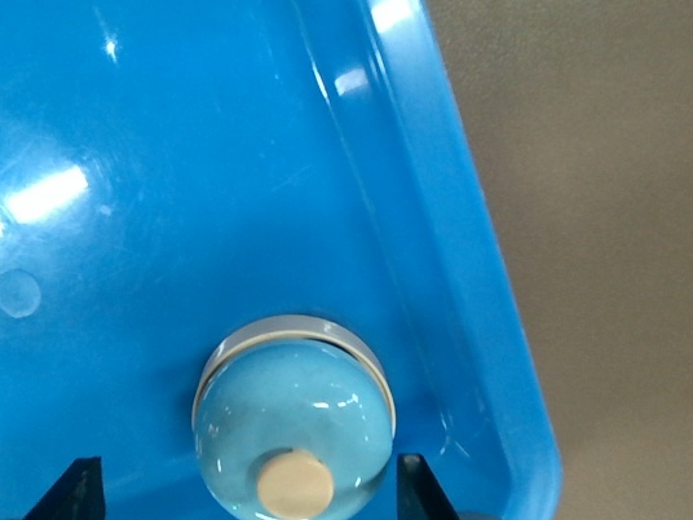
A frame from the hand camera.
The gripper is lined up with the pale blue domed bell near (x=296, y=440) once it moves 0.6 in right and 0.8 in up.
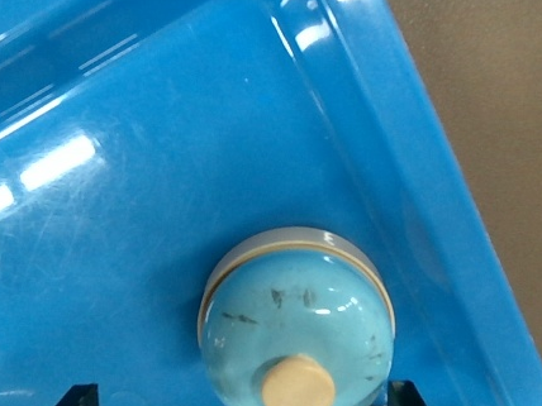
The gripper is lined up with the glossy blue plastic tray near (x=424, y=199) once it moves 2.0 in right and 2.6 in up.
